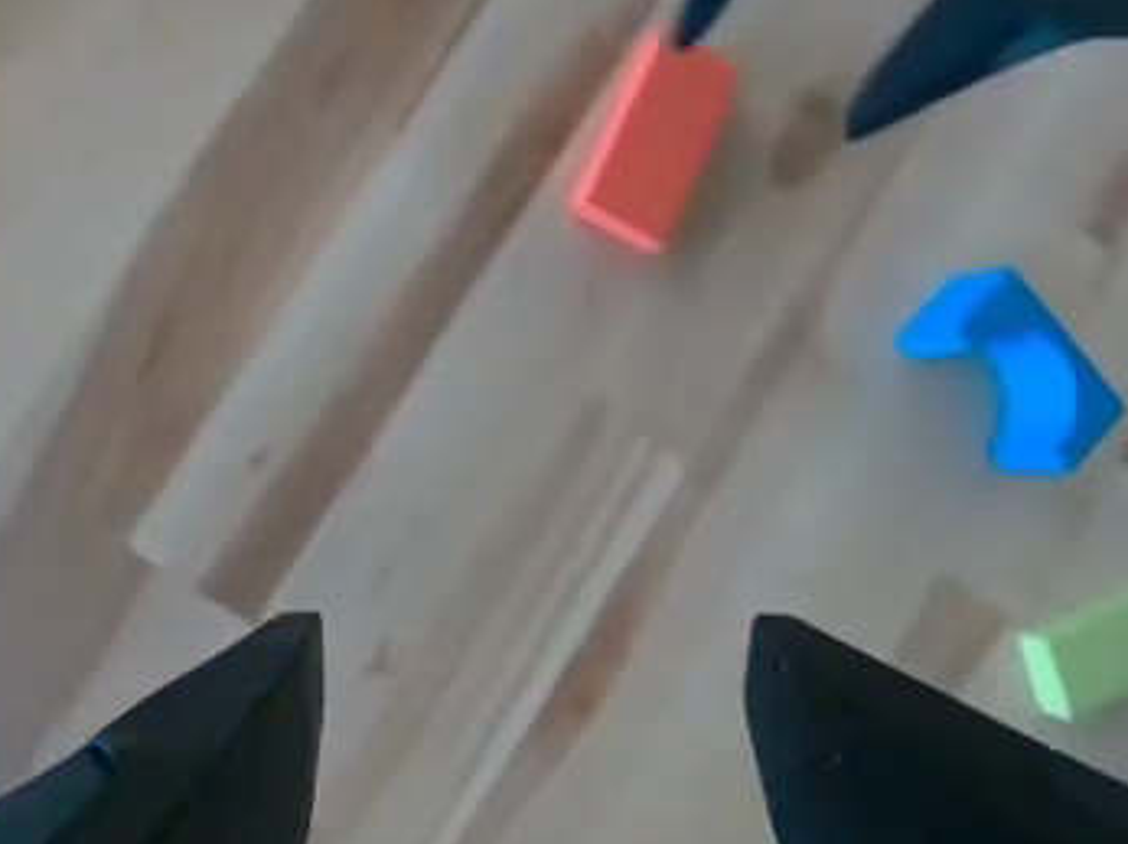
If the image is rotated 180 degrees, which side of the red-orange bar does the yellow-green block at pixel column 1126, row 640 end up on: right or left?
left
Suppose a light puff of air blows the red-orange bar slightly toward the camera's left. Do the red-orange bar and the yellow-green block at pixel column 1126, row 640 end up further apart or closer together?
further apart
